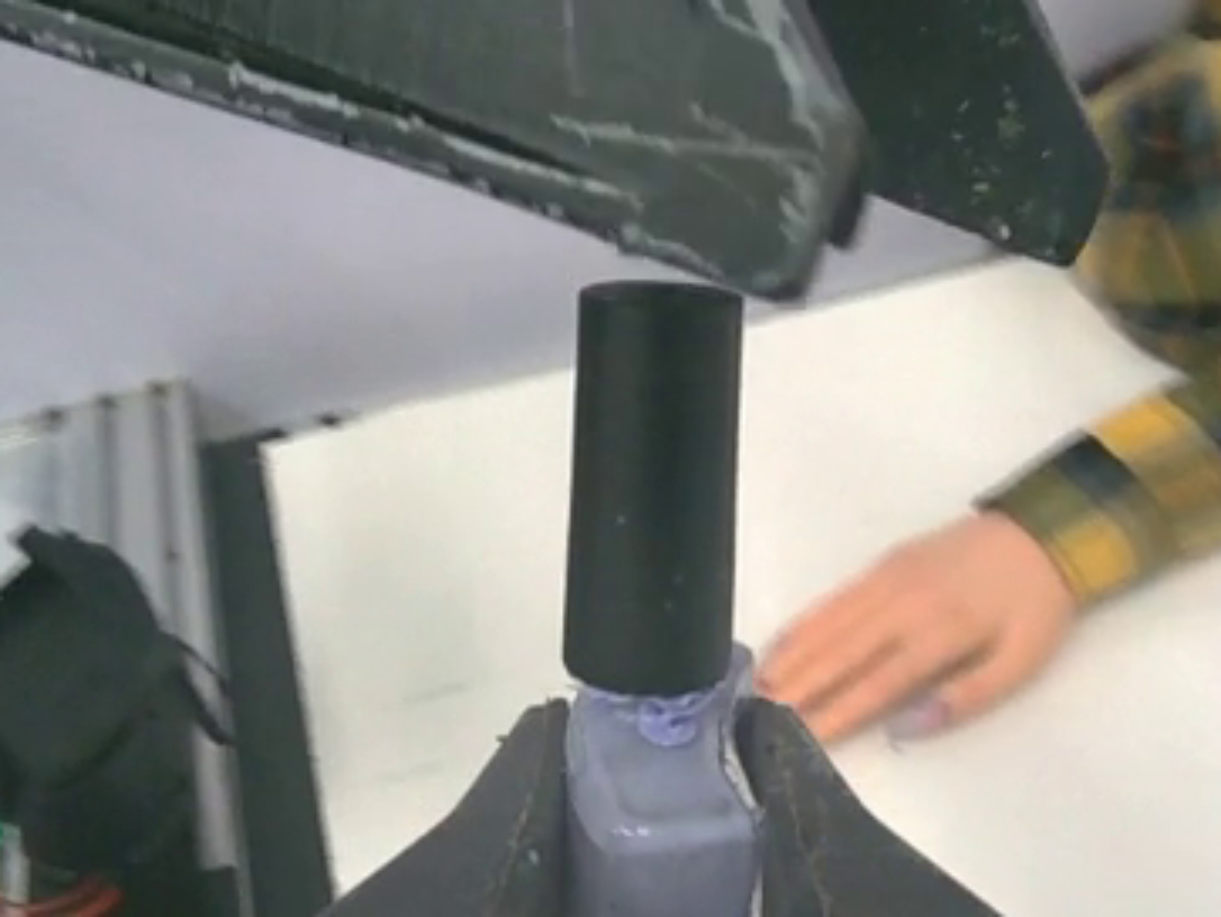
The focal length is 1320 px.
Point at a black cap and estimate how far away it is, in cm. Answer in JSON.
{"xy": [652, 524], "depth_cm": 10.8}
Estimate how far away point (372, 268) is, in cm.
76.7
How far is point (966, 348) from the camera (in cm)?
74.1
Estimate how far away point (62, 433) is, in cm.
74.3
